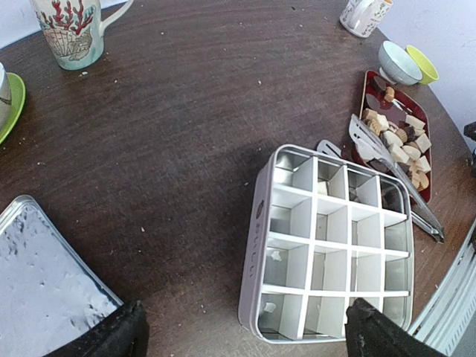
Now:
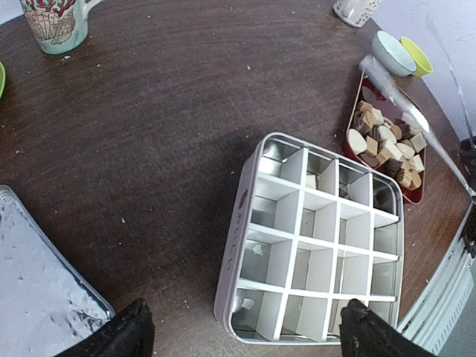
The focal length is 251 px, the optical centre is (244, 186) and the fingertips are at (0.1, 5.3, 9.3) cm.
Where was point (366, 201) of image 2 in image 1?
[375, 202]
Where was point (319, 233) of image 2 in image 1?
[332, 236]
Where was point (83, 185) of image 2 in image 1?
[104, 196]
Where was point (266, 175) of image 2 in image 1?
[280, 185]
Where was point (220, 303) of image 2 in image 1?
[245, 308]
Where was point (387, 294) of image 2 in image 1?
[400, 290]
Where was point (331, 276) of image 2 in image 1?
[346, 275]
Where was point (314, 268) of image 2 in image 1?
[330, 269]
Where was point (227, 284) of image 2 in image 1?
[250, 290]
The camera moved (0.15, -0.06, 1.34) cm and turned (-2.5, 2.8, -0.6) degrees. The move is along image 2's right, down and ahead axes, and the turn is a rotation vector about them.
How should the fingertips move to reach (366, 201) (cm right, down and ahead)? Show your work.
In image 1: (375, 202)
Lens distortion: too large to triangulate
Depth by eye ≈ 24.9 cm
Right of the camera ≈ 13.2 cm
Down from the camera ≈ 1.6 cm
Offset = (right, down, depth) − fingertips = (13.2, 1.6, 24.9) − (0.1, 5.3, 9.3) = (13.1, -3.7, 15.6) cm
Would closing now pinch that exact spot? no
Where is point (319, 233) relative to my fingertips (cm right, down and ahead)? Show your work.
In image 1: (332, 236)
Lens distortion: small
With the camera's turn undone = (332, 236) rotated by (2.5, -2.8, 0.6) degrees = (317, 225)
Parallax in y = 225 − 233 = -8 px, too small to triangulate
Depth by eye ≈ 24.8 cm
Right of the camera ≈ 7.7 cm
Down from the camera ≈ 4.9 cm
Offset = (right, down, depth) − fingertips = (7.7, 4.9, 24.8) − (0.1, 5.3, 9.3) = (7.6, -0.4, 15.5) cm
Would closing now pinch that exact spot? no
